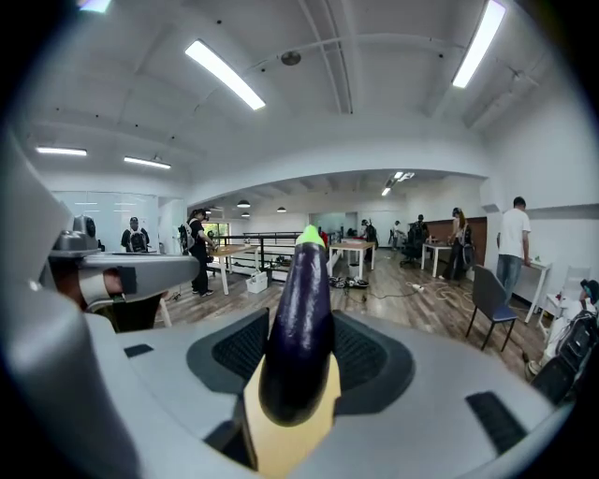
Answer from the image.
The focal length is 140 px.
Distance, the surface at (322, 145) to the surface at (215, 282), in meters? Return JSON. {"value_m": 3.870}
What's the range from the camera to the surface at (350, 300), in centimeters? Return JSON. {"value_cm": 211.9}
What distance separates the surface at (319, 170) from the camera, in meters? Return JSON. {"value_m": 2.640}
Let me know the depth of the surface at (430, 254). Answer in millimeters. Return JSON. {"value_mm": 4418}
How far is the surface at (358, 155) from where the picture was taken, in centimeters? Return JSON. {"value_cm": 235.2}
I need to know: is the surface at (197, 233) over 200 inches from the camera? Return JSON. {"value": false}
